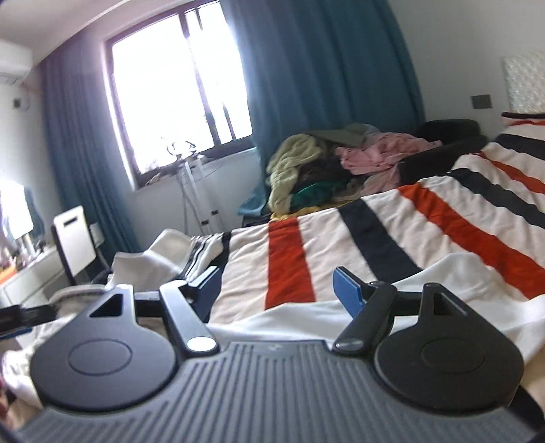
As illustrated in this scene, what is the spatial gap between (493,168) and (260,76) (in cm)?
151.4

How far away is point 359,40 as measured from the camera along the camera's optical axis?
1591 mm

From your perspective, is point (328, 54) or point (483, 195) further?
point (328, 54)

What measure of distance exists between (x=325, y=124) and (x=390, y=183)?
72.4 centimetres

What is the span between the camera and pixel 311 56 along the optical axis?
1.600 meters

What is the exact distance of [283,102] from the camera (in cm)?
166.4

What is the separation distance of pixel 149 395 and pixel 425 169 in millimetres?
1350

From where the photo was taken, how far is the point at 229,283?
550 millimetres

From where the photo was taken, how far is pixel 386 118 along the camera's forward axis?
1778 millimetres

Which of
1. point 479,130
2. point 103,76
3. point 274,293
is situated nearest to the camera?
point 274,293

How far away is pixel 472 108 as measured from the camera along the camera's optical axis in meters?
1.224

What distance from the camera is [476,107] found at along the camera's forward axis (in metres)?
1.178

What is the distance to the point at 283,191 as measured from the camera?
1433 millimetres

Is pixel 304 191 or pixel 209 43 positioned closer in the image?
pixel 304 191

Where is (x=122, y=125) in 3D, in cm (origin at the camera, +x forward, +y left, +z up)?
(178.2, 130.5, 70.8)

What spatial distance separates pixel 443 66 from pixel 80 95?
2.857m

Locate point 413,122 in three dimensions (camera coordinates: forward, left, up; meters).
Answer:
(1.806, -1.136, 0.721)

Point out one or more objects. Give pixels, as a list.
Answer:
- white cloth (444, 280)
